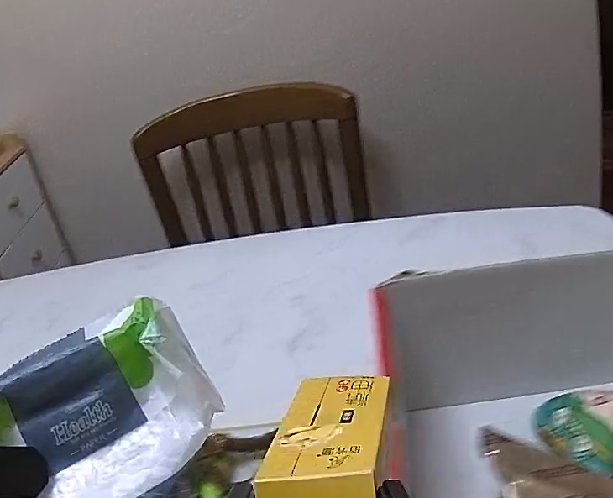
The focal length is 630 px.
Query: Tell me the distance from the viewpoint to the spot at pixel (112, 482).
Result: 8.0 inches
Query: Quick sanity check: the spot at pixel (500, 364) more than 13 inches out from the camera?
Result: yes
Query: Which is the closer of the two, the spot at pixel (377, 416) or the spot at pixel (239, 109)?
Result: the spot at pixel (377, 416)
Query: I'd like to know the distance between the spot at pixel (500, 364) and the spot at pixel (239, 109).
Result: 35.7 inches
